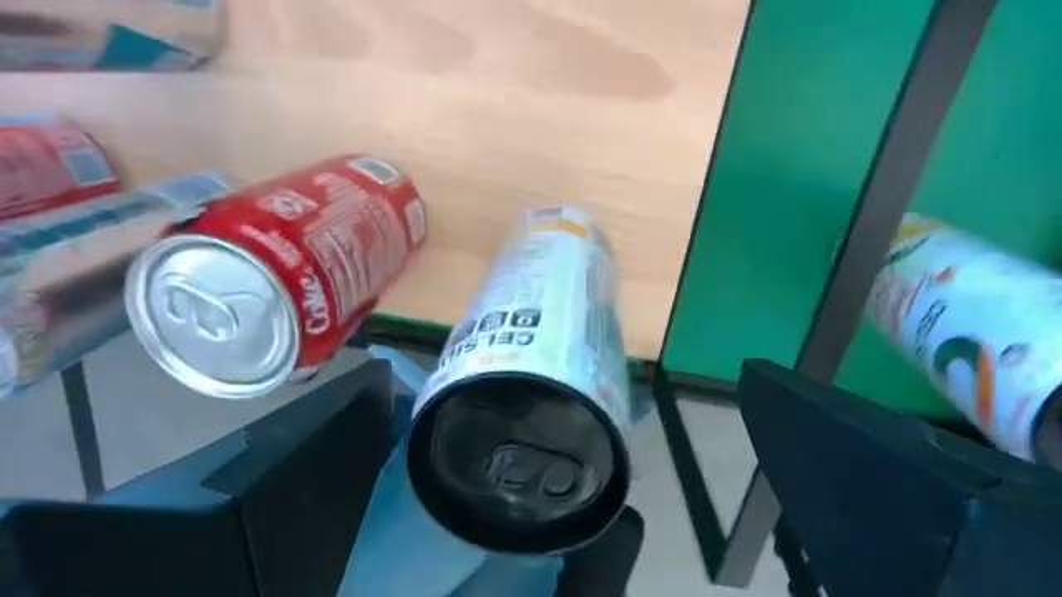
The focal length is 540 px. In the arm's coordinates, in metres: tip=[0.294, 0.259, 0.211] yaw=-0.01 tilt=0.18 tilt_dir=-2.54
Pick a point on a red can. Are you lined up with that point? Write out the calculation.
Red can: at (274, 291)
Spot straight below the gripper: (603, 190)
Offset right in the picture ≈ -0.089 m
Offset up in the picture ≈ -0.002 m
Picture right, in the arm's axes = (cos(yaw), sin(yaw)) = (cos(-0.01), sin(-0.01)) = (1.000, -0.010)
Picture up, in the arm's axes = (-sin(yaw), cos(yaw)) = (0.010, 1.000)
Move = offset right × picture right + offset up × picture up = -0.089 × (1.000, -0.010) + (-0.002) × (0.010, 1.000) = (-0.089, -0.001) m
New position = tip + move = (0.294, 0.259) + (-0.089, -0.001) = (0.205, 0.258) m
Length of the move = √((-0.089)² + (-0.001)²) = 0.089 m
Lined up (within 0.02 m)? 0.089 ≥ 0.02, so no
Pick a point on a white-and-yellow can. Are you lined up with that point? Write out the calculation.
White-and-yellow can: at (528, 390)
Spot straight below the gripper: (603, 190)
Offset right in the picture ≈ -0.013 m
Offset up in the picture ≈ -0.012 m
Picture right, in the arm's axes = (cos(yaw), sin(yaw)) = (cos(-0.01), sin(-0.01)) = (1.000, -0.010)
Picture up, in the arm's axes = (-sin(yaw), cos(yaw)) = (0.010, 1.000)
Move = offset right × picture right + offset up × picture up = -0.013 × (1.000, -0.010) + (-0.012) × (0.010, 1.000) = (-0.013, -0.012) m
New position = tip + move = (0.294, 0.259) + (-0.013, -0.012) = (0.281, 0.247) m
Length of the move = √((-0.013)² + (-0.012)²) = 0.018 m
Lined up (within 0.02 m)? 0.018 < 0.02, so yes
